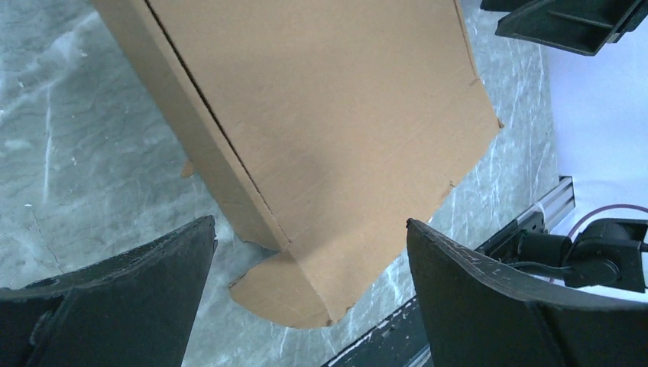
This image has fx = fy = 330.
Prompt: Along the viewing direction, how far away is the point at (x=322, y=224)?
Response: Around 197 mm

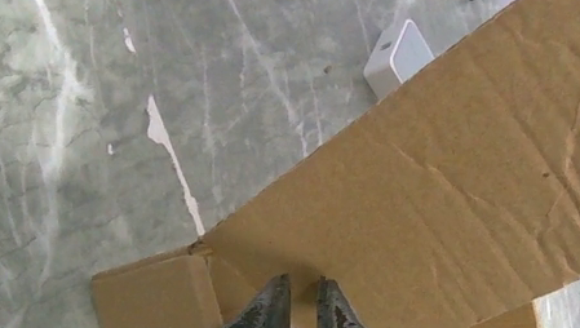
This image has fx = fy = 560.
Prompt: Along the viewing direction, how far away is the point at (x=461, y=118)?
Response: Around 129 mm

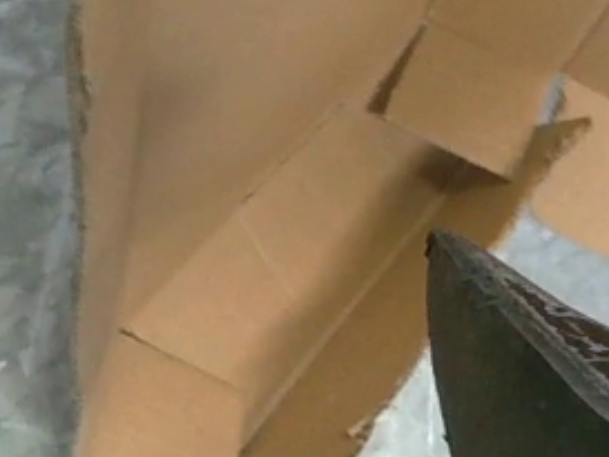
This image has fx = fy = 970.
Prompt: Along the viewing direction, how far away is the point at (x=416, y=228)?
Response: Around 371 mm

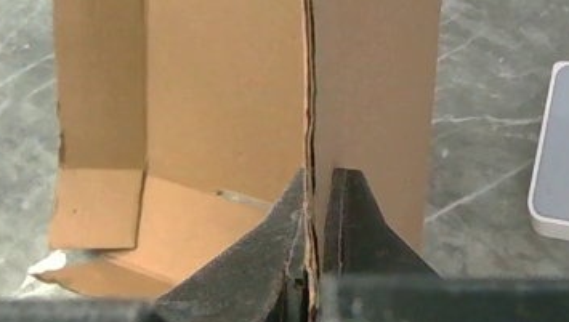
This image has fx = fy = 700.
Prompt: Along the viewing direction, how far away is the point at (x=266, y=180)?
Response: Around 447 mm

